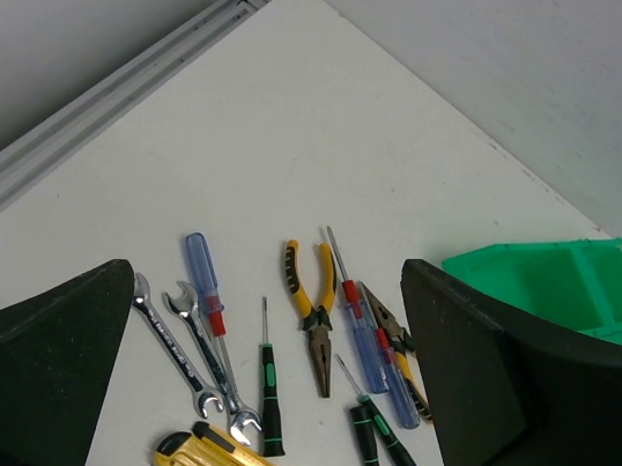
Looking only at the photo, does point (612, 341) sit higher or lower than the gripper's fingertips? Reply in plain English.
In the photo, point (612, 341) appears lower than the gripper's fingertips.
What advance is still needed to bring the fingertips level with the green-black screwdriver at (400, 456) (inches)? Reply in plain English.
About 0.6 in along the axis.
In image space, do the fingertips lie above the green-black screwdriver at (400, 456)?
Yes.
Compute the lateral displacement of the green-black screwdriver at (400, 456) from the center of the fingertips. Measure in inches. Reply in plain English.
Around 4.6 in to the right.
